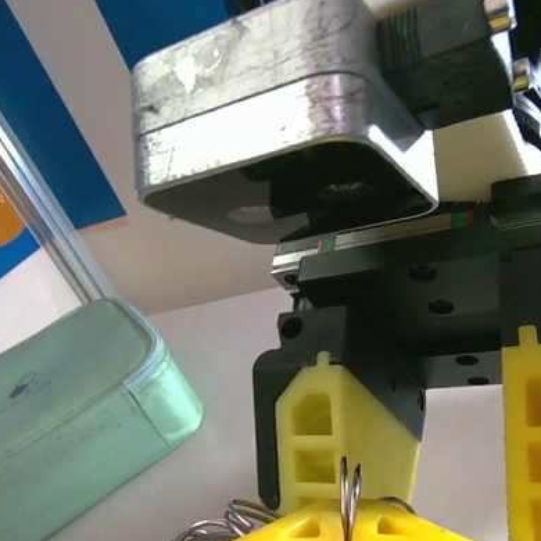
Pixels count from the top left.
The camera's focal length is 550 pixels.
Operator: fingertips to the mint-green zip case near (x=17, y=445), forward component along the approach axis only?
(A) 105.4 cm
(B) 54.6 cm
(C) 28.3 cm
(D) 14.7 cm
Robot: C
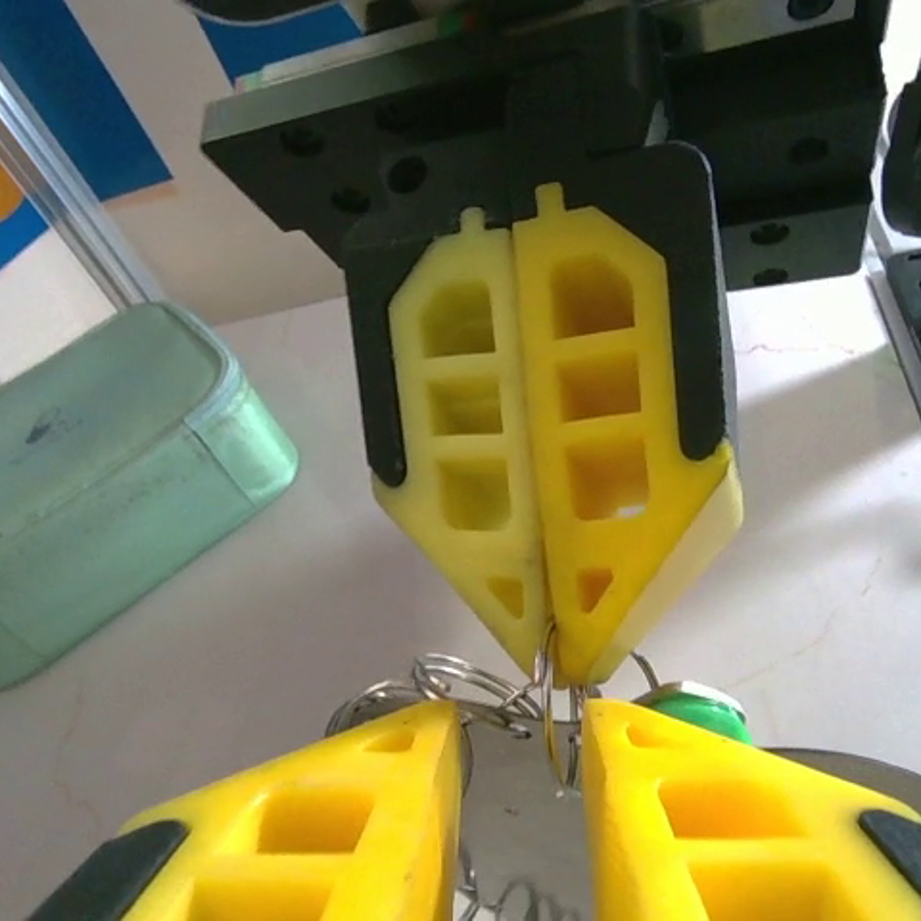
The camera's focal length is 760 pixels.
Operator: fingertips to the mint-green case near (x=52, y=499), forward component along the approach axis only?
(A) 14.8 cm
(B) 6.8 cm
(C) 69.5 cm
(D) 32.0 cm
Robot: D
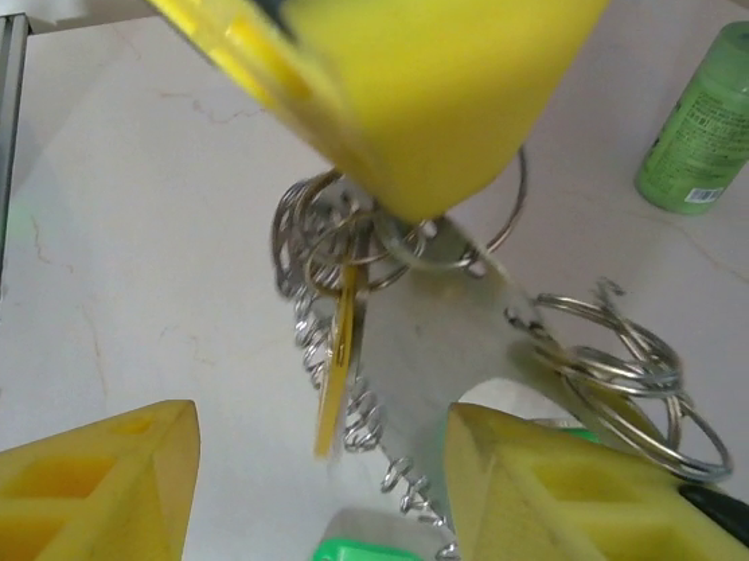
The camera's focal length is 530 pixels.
Operator: fingertips to the green cylindrical bottle near (x=699, y=151), forward component along the approach axis only?
(A) 45.9 cm
(B) 23.0 cm
Robot: B
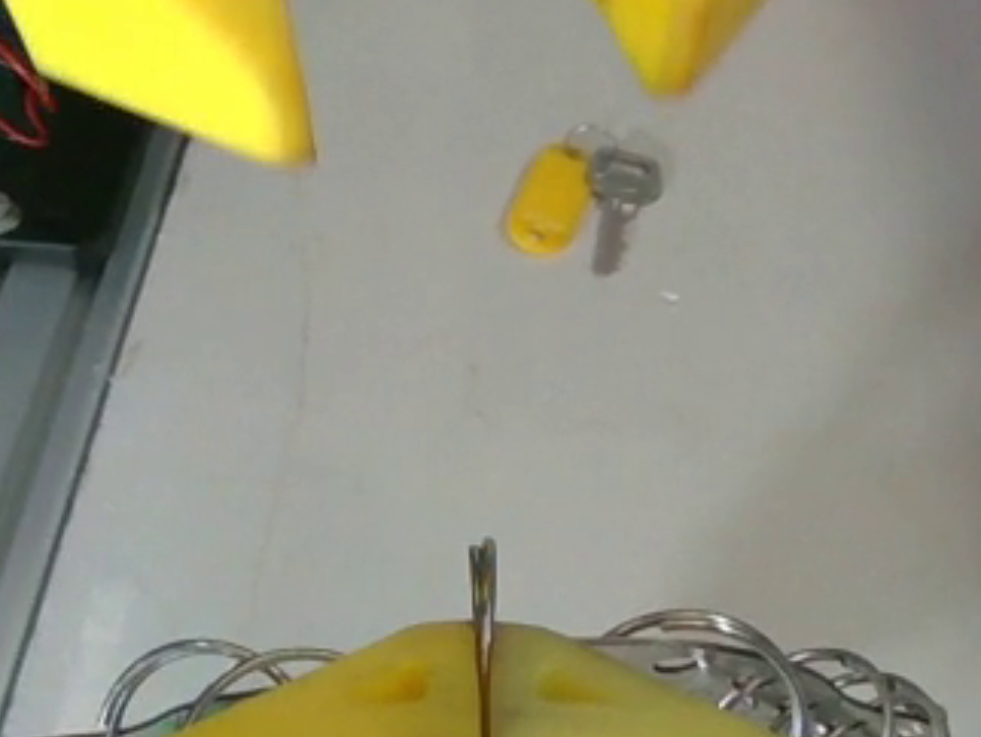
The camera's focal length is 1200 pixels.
Operator: fingertips to the small silver key near (x=629, y=181), forward component along the approach axis only?
(A) 30.0 cm
(B) 51.5 cm
Robot: A
